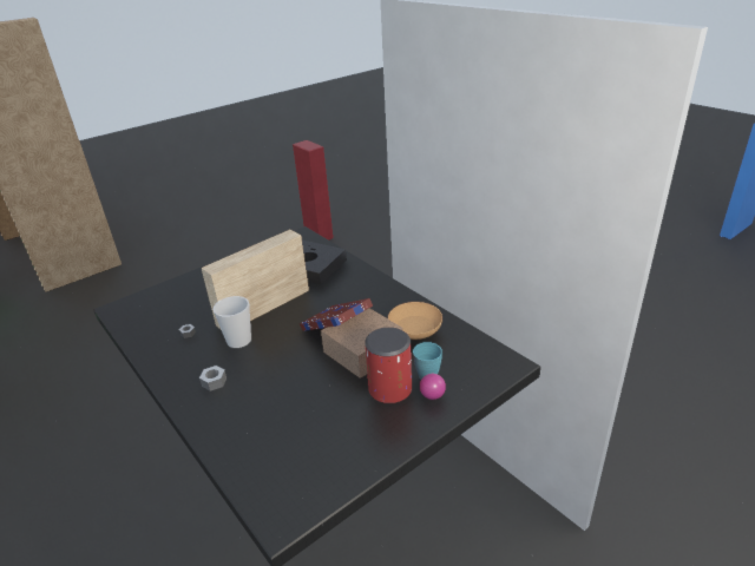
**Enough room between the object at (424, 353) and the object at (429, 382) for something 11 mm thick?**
No

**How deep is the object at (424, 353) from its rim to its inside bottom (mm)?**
48 mm

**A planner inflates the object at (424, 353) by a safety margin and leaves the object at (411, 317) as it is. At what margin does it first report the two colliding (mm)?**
58 mm

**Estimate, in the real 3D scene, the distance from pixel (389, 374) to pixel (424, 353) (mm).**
114 mm

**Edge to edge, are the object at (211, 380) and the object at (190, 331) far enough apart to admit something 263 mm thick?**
No

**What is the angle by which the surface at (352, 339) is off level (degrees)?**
0 deg

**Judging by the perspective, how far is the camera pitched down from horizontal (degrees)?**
33 deg

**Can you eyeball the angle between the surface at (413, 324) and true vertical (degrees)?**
90 deg

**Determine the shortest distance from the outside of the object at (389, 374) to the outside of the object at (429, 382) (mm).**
15 mm

